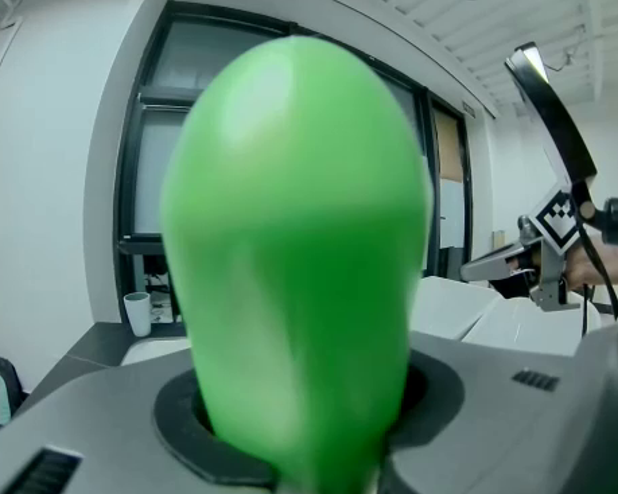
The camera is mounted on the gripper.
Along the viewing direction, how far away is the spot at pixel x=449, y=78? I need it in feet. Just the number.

4.9

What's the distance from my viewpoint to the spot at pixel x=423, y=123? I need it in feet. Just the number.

5.9

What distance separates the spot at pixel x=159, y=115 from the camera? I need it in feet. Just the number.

2.8

